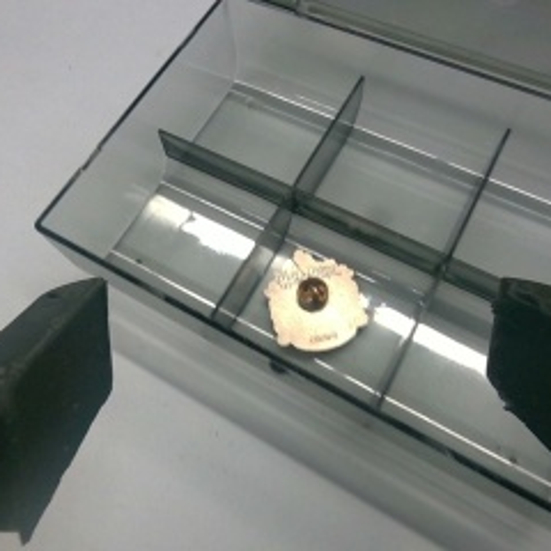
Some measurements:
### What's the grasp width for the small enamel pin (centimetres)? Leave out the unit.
3.2

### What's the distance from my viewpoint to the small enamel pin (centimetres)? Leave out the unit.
18.2

